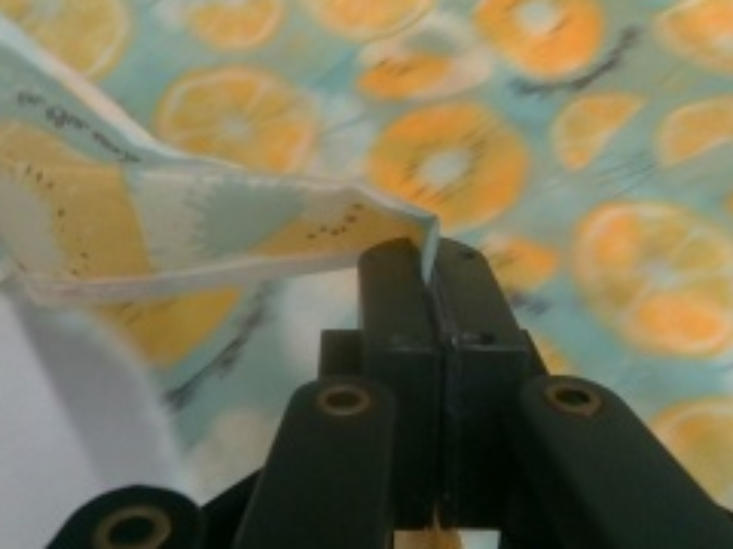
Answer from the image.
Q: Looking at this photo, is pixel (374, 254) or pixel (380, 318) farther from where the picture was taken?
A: Pixel (374, 254)
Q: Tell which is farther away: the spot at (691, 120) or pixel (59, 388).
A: The spot at (691, 120)
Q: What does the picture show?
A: A dark gripper pinches the edge of a thin, fruit-printed material above a surface with a similar print, with something plain and white at the lower left.
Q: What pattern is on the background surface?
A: It has a print of orange citrus slices on a pale blue-green ground.
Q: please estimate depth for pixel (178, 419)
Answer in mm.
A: 165 millimeters
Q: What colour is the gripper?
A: Black
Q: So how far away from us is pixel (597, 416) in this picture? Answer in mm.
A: 71 millimeters
